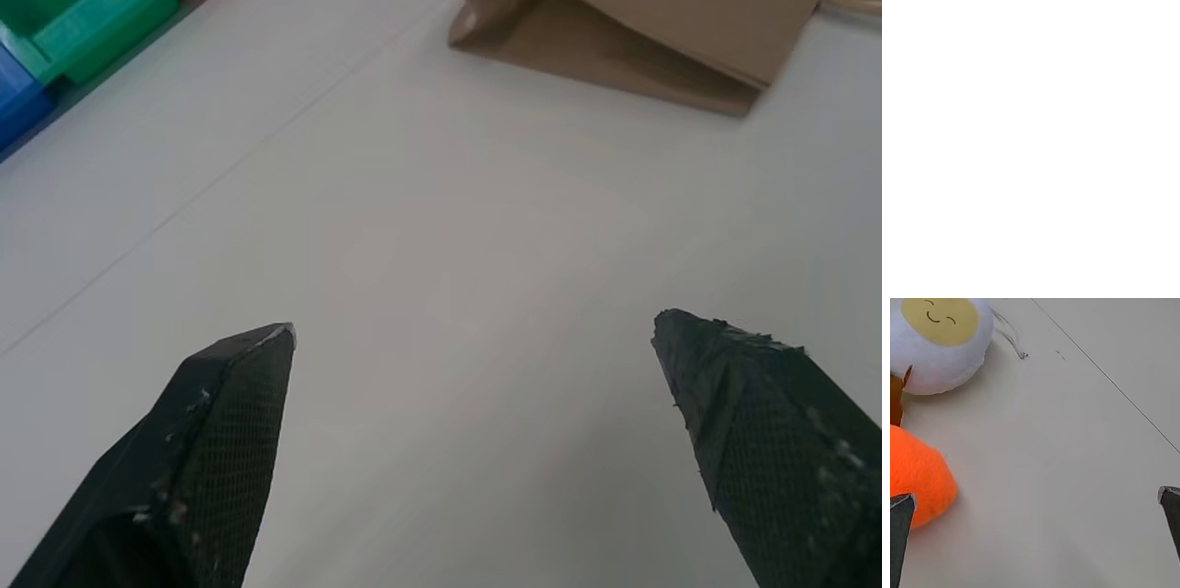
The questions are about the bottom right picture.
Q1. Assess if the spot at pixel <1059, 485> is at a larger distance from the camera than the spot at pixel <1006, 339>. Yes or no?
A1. No.

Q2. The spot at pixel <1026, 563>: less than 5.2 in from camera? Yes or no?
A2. No.

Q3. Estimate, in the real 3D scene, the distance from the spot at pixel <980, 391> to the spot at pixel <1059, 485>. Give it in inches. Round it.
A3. 3 in.

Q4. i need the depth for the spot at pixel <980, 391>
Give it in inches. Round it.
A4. 10 in.

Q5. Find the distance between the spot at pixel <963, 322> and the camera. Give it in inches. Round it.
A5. 9 in.

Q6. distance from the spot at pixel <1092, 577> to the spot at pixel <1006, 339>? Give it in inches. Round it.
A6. 8 in.

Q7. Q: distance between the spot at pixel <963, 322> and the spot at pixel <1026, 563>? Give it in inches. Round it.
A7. 6 in.

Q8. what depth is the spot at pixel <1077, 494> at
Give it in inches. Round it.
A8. 9 in.

